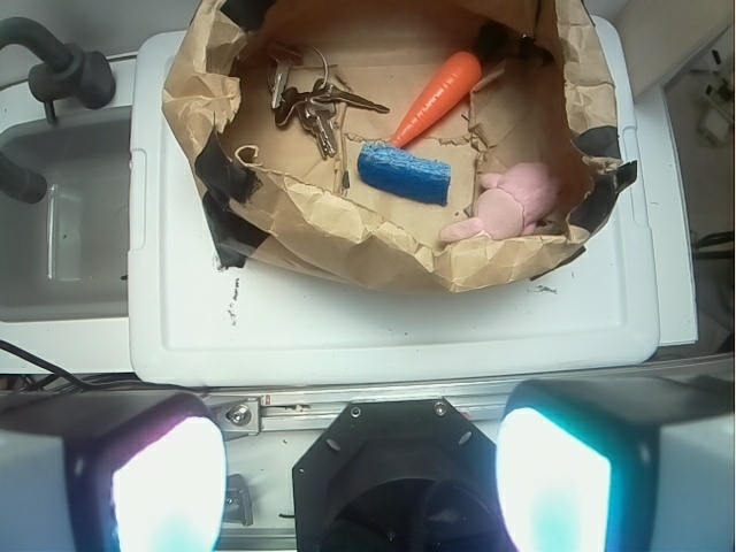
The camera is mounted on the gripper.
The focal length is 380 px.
Operator: Give an estimate of the distance between point <392, 119> and point <620, 355>. (Unit: centimetres) Return JSON.
Robot: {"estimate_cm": 26.7}
Operator: Report the depth value at point <392, 119>. (Unit: centimetres) Return JSON.
Robot: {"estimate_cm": 30.7}
Operator: Compute the depth of point <278, 108> in camera coordinates. (Unit: centimetres) Return JSON.
Robot: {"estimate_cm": 30.4}
Operator: Please compute the straight-line distance between point <579, 358> and point <278, 108>. (Unit: centimetres) Return JSON.
Robot: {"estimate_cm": 31.4}
Operator: Can you estimate how far point <174, 40> is from point <327, 94>? (Unit: centimetres) Return JSON.
Robot: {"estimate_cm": 15.1}
